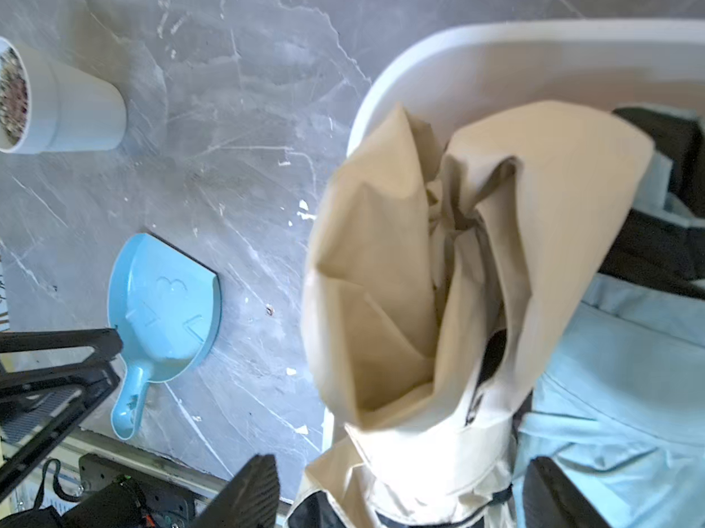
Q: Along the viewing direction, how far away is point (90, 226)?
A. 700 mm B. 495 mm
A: B
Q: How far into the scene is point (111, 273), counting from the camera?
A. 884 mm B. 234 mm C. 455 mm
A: C
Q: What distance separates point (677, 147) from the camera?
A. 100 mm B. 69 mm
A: A
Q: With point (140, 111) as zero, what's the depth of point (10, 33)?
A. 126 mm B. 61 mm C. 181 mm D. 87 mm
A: D
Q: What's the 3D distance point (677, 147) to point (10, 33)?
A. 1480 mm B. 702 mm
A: B
